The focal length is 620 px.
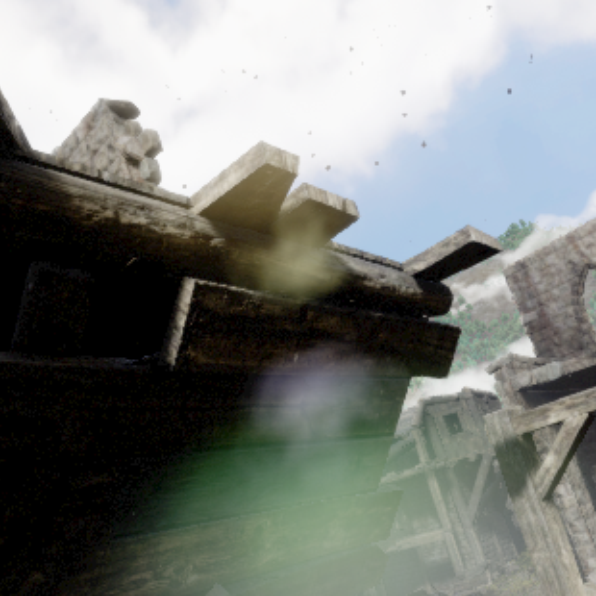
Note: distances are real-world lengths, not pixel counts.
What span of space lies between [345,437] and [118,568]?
186 cm

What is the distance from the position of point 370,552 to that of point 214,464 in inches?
88.1

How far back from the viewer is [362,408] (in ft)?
15.1

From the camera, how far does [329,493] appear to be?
4595 millimetres

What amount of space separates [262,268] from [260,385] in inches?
30.0

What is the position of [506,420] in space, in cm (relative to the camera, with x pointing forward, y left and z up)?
(602, -207, -122)

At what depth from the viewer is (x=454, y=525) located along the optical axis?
26908 millimetres

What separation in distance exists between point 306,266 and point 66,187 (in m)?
1.52

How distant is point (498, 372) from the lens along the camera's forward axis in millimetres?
18064

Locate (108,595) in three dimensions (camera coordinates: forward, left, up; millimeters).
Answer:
(3313, 1034, -1627)

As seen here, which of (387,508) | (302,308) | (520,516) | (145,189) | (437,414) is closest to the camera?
(145,189)

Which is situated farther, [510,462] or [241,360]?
[510,462]

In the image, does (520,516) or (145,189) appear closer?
(145,189)

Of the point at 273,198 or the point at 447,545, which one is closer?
the point at 273,198

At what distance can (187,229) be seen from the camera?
3065mm

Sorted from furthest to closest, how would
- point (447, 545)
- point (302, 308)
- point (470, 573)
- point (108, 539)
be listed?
point (447, 545)
point (470, 573)
point (302, 308)
point (108, 539)

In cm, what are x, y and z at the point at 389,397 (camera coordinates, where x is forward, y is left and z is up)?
(483, -72, -79)

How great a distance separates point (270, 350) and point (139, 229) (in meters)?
1.10

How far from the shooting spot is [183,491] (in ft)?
11.7

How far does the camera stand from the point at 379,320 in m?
4.34

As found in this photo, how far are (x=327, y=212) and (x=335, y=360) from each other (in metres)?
1.06

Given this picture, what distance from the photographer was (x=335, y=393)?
4.33 meters

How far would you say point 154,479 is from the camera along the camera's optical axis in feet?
11.1
